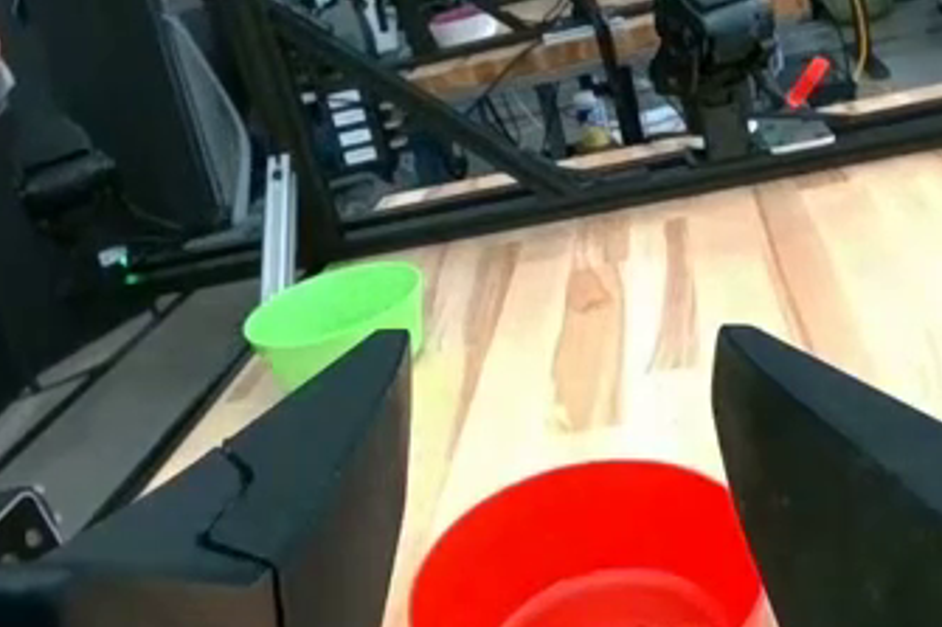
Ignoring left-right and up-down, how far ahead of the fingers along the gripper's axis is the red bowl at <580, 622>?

17.2 centimetres

